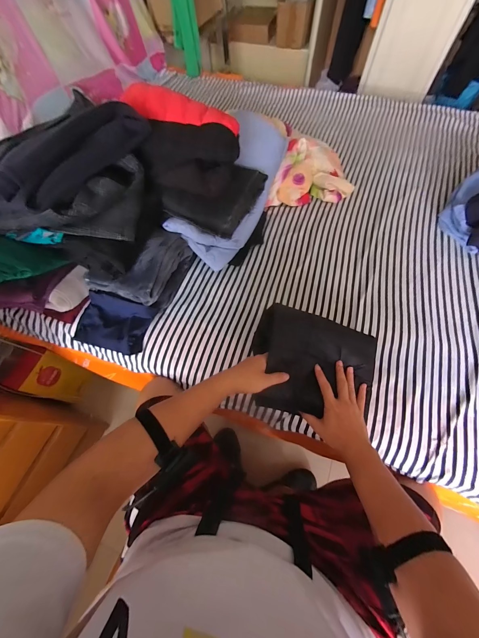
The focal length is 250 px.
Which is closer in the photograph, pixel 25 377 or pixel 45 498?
pixel 45 498

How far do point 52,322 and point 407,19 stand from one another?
2.105 m

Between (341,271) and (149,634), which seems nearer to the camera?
(149,634)

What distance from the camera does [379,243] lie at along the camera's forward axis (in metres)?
0.808

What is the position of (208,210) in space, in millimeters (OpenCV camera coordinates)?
(-82, -287, 659)

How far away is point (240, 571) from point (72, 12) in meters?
1.622

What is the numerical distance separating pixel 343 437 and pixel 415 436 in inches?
8.98

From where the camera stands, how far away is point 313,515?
47.1 cm

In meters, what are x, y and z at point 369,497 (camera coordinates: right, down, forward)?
(0.199, 0.274, 0.381)

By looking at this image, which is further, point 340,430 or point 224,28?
point 224,28

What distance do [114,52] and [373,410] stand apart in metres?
1.656

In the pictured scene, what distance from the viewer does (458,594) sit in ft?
0.904

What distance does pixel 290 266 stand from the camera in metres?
0.796

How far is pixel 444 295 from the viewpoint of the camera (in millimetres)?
713

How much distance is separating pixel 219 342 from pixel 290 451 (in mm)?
550

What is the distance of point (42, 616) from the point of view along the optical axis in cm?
18.5

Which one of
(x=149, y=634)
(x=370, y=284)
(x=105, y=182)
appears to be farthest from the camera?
(x=370, y=284)

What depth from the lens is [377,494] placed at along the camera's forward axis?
37.9cm

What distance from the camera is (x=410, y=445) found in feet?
1.792

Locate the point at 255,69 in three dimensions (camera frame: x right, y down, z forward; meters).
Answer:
(0.115, -1.759, 1.756)

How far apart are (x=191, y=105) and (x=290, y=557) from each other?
94.2 centimetres

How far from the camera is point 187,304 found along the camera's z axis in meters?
0.725

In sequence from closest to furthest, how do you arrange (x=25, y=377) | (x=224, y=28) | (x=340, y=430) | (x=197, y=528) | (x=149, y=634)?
(x=149, y=634) < (x=197, y=528) < (x=340, y=430) < (x=25, y=377) < (x=224, y=28)
